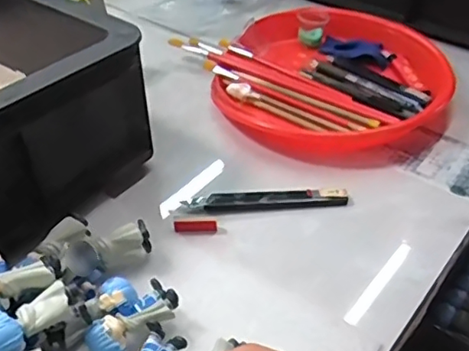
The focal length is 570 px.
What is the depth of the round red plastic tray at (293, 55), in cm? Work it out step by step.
Edge pixels: (210, 85), (456, 85)
Physical size across the view ≈ 25.9 cm
Size in pixels = 456 − 210 = 246 px
Distance from the camera = focal length × physical size ÷ size in pixels = 570 × 25.9 ÷ 246 = 60.0 cm
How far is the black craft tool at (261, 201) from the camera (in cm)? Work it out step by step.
Edge pixels: (180, 205), (349, 197)
Physical size across the view ≈ 14.3 cm
Size in pixels = √((349 − 180)² + (205 − 197)²) = 169 px
Distance from the camera = focal length × physical size ÷ size in pixels = 570 × 14.3 ÷ 169 = 48.2 cm
